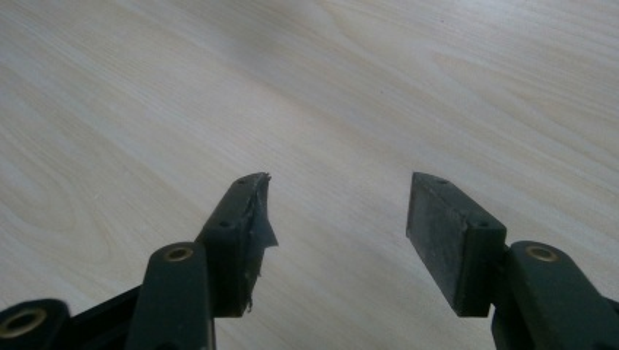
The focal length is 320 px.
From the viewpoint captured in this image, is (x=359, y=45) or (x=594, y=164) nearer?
(x=594, y=164)

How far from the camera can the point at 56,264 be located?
17.3 cm

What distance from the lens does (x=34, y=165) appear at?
19.7cm

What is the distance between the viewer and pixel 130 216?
177 mm

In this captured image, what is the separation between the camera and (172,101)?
0.199m

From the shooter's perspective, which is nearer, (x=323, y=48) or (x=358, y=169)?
(x=358, y=169)

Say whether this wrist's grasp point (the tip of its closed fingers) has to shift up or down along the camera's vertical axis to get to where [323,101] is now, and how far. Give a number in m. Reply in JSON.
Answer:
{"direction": "up", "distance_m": 0.049}

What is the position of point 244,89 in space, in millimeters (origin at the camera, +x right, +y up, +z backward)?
(-39, 52, -194)

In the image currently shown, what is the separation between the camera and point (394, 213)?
6.21 inches

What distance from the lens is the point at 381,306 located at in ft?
0.476

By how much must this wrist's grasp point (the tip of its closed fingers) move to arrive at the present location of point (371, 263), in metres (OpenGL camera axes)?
(0.021, -0.036, -0.039)

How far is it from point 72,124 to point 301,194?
0.159m

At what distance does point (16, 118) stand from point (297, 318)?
0.226 metres

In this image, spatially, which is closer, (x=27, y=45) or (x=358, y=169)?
(x=358, y=169)

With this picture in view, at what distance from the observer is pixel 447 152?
0.540 feet

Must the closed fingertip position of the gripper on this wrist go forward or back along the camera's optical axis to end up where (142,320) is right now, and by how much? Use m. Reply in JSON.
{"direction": "back", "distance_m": 0.062}

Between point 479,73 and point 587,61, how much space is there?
5.5cm

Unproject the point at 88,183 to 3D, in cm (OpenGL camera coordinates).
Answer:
(-13.1, -0.5, -18.7)

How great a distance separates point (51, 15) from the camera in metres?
0.239

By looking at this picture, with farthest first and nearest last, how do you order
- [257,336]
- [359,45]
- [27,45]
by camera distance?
[27,45] > [359,45] > [257,336]

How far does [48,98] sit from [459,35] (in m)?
0.268

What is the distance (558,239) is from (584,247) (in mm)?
11

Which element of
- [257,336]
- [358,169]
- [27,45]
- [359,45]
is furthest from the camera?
[27,45]

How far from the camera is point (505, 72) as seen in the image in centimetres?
17.4

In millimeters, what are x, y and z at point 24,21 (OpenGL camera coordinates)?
(-217, 117, -241)

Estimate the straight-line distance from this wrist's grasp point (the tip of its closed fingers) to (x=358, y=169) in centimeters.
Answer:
5.9

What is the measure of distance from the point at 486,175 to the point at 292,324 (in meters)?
0.119
